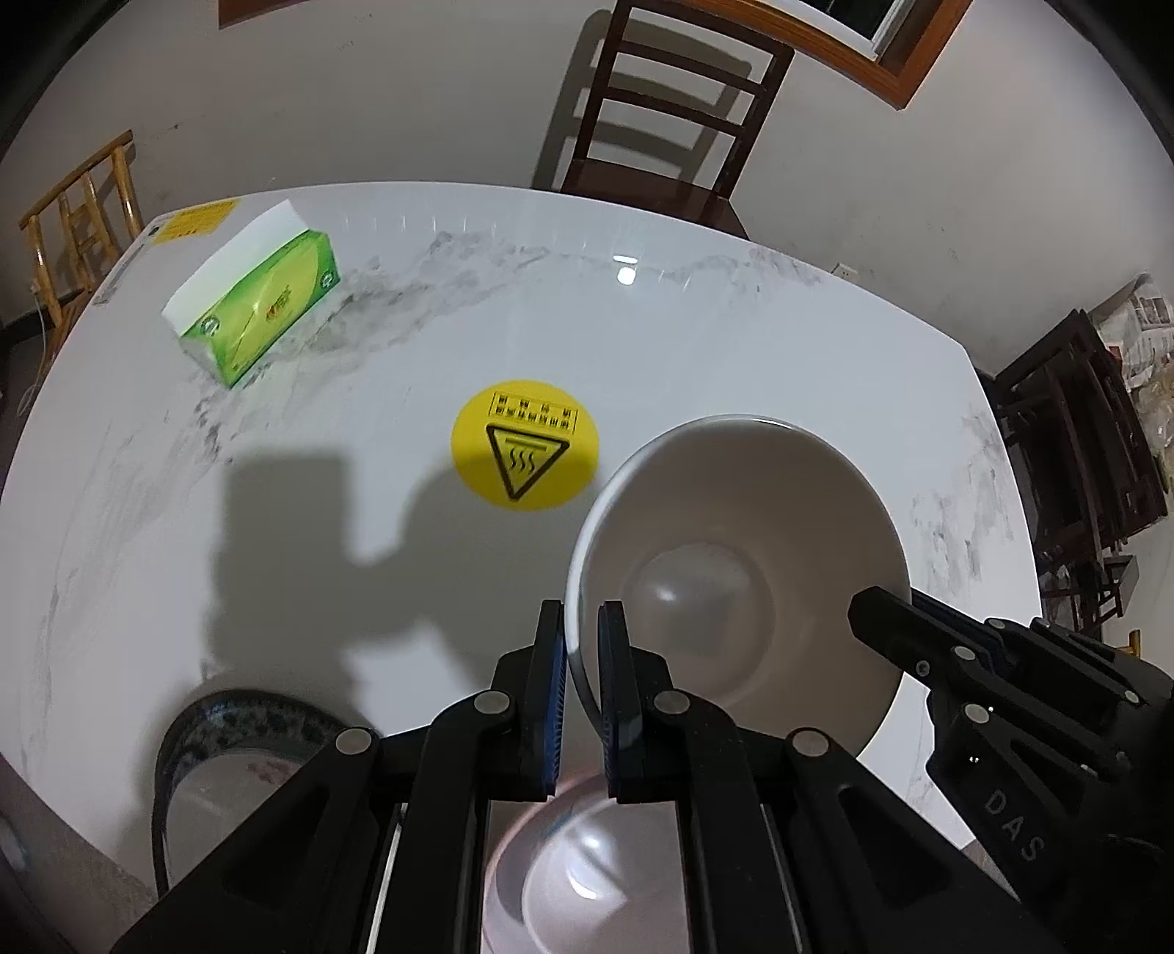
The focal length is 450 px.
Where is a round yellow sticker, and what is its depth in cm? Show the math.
Position in the image: (523, 439)
Edge pixels: (450, 445), (598, 445)
Size in pixels = 598 - 450 = 148 px
Physical size ~ 9.9 cm
Distance = focal length * physical size / size in pixels = 450 * 9.9 / 148 = 30.1 cm
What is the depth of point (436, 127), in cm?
70.5
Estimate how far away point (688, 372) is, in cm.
35.0
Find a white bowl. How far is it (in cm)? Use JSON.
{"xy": [735, 538], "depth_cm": 16.7}
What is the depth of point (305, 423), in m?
0.27
